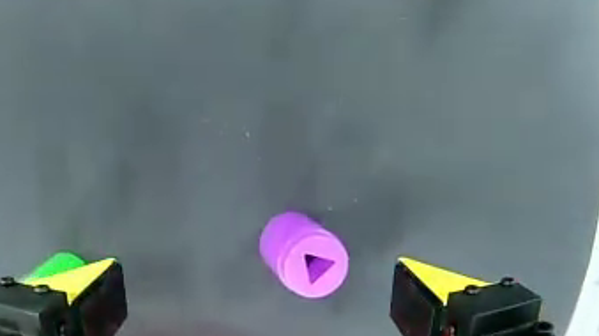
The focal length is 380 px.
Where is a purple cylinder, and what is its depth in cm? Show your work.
Pixel: (304, 255)
Opposite edges: (283, 286), (322, 227)
Apparent span = √((322 − 283)² + (286 − 227)²) = 71 px
Physical span ≈ 3.1 cm
Depth = focal length × physical span ÷ apparent span = 380 × 3.1 ÷ 71 = 16.6 cm
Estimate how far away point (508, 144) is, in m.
0.23
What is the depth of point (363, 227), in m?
0.21
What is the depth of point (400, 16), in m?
0.22
